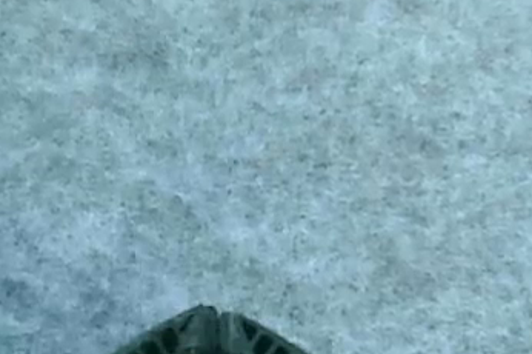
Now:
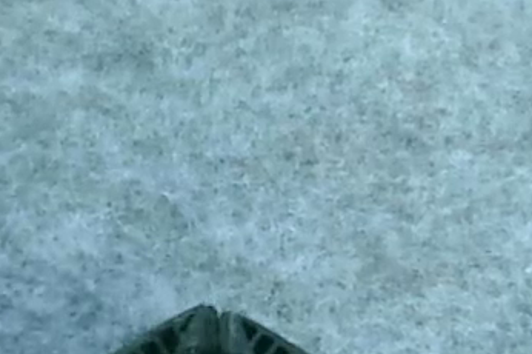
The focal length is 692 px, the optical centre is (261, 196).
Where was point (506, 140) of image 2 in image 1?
[520, 145]
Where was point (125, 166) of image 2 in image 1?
[139, 166]
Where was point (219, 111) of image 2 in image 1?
[233, 112]
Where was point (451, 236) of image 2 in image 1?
[464, 240]
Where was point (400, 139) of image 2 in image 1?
[414, 142]
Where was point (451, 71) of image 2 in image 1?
[466, 74]
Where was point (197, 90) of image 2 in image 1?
[212, 90]
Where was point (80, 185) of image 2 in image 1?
[94, 184]
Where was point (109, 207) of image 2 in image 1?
[123, 206]
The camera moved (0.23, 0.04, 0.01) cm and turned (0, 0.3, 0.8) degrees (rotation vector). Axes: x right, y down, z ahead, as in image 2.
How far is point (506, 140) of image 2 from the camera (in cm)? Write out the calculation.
Same point in image 1: (520, 145)
Lens distortion: small
With the camera's turn undone = (520, 145) rotated by (0, -0.3, -0.8) degrees = (515, 142)
Disparity in x = 515 − 506 = 9 px, too small to triangulate
Depth ≈ 16.1 cm
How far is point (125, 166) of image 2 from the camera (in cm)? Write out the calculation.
Same point in image 1: (139, 166)
Lens distortion: small
With the camera's turn undone = (139, 166) rotated by (0, -0.3, -0.8) degrees = (135, 168)
Disparity in x = 135 − 125 = 10 px
Pixels from centre = 135 − 261 = -126 px
Depth = (focal length × move right − pixels from centre × move ahead) ÷ disparity = (692 × 0.23 − (-126) × 0.01) ÷ 10 = (159.16 − (-1.26)) ÷ 10 = 160.42 ÷ 10 = 16.0 cm
